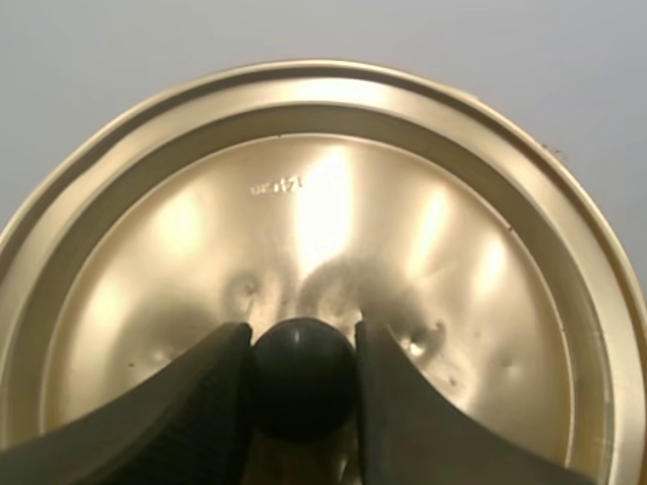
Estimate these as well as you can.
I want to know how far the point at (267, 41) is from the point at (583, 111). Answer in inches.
8.4 in
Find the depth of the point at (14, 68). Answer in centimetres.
36.8 cm
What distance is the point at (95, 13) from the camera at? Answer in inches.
14.2 in
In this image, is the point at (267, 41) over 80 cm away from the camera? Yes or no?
No
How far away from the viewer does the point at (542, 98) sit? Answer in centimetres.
34.8 cm
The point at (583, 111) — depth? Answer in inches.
13.7 in
